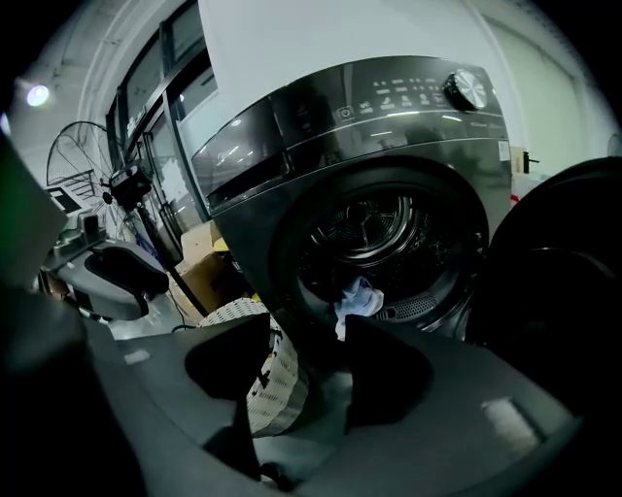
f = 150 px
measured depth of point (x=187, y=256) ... 111.9 cm
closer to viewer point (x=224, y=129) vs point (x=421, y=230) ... point (x=224, y=129)
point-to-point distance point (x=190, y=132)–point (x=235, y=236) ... 187.7 cm
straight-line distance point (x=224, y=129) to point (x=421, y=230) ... 75.3 cm
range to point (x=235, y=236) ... 27.5 cm
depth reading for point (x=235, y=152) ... 19.3 cm
